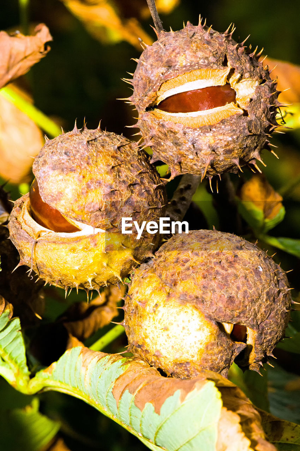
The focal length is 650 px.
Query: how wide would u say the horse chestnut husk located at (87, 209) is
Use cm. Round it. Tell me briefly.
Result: Somewhere near 5 cm.
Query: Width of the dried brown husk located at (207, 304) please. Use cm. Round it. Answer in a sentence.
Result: I'd say 5 cm.
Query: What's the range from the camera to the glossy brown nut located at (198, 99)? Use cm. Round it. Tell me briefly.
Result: Maybe 21 cm.
